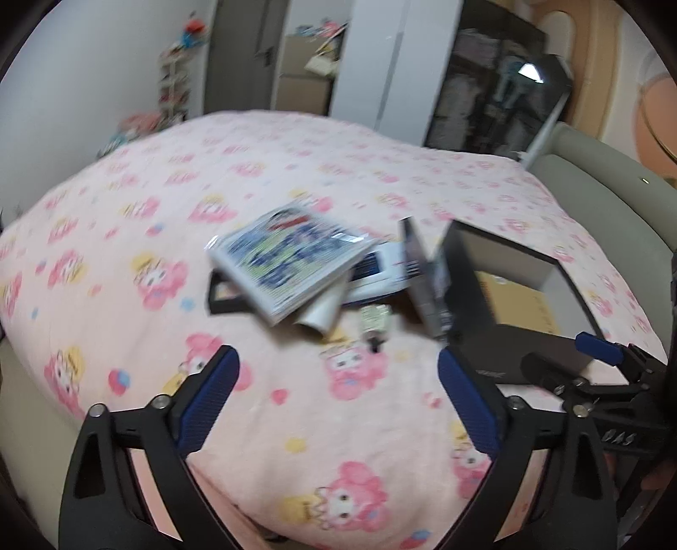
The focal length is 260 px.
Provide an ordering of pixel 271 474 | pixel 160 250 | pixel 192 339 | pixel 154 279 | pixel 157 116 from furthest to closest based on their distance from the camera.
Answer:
pixel 157 116, pixel 160 250, pixel 154 279, pixel 192 339, pixel 271 474

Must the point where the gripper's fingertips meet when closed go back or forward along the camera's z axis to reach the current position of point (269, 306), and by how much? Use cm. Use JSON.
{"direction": "forward", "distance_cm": 13.1}

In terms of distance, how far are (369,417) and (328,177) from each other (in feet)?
1.80

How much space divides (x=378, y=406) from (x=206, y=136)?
0.98m

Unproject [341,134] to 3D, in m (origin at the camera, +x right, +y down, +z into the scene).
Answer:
(0.021, -0.625, 1.033)

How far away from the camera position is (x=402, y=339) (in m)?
0.33

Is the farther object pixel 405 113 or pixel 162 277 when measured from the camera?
pixel 405 113

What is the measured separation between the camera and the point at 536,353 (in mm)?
123

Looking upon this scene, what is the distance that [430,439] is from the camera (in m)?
0.23

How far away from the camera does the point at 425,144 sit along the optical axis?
72.12 inches

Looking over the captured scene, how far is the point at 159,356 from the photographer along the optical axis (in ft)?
0.74

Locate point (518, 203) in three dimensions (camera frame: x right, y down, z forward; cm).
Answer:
(68.1, -27.0, 77.2)

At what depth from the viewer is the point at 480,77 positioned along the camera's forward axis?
134.8 centimetres

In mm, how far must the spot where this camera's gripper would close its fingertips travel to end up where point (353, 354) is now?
175

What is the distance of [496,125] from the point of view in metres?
1.56

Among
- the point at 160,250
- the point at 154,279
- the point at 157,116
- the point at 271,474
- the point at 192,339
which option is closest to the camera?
the point at 271,474

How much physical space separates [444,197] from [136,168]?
921 millimetres

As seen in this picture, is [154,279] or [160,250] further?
[160,250]

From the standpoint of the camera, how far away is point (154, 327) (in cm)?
24.4

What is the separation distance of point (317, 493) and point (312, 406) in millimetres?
91

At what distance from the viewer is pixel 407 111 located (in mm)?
1651

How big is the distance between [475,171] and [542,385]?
1210mm

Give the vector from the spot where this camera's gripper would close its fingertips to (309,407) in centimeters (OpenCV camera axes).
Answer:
(-2.7, 9.6, 10.4)

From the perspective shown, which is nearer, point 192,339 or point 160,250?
point 192,339

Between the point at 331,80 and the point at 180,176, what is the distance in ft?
5.70

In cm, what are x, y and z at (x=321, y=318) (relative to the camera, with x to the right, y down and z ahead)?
(-1.7, 4.8, 29.1)

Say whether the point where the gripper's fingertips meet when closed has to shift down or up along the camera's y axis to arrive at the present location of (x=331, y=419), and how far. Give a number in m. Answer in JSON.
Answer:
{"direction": "down", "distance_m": 0.107}
